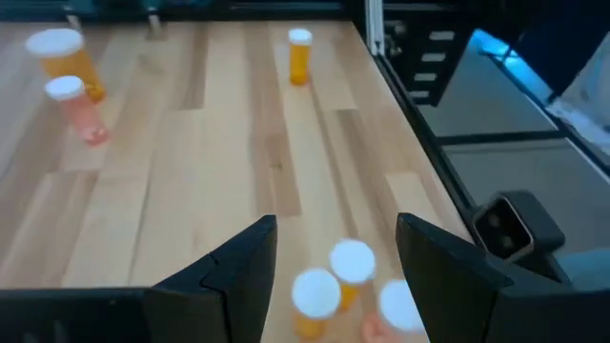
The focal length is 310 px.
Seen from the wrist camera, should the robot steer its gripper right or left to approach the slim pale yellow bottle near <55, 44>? Left
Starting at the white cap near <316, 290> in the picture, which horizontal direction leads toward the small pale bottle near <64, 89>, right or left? Left
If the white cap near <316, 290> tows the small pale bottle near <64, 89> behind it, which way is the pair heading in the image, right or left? Right
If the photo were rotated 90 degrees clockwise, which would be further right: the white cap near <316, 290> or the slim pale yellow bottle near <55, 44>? The slim pale yellow bottle
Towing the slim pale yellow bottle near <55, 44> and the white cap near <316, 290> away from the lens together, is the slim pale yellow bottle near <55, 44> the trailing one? No
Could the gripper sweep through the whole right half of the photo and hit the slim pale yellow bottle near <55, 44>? No
